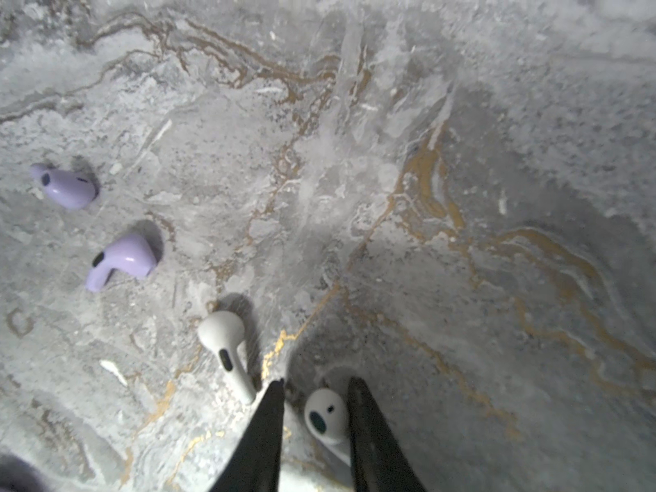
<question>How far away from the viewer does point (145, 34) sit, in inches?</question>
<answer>about 4.3 in</answer>
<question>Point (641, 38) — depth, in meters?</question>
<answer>about 0.089 m</answer>
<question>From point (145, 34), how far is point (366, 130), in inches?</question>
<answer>about 4.0 in</answer>
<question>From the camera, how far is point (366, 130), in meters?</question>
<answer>about 0.099 m</answer>
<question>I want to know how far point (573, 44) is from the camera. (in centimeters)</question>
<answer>about 9.1 cm</answer>
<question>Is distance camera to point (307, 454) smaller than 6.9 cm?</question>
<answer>nope</answer>
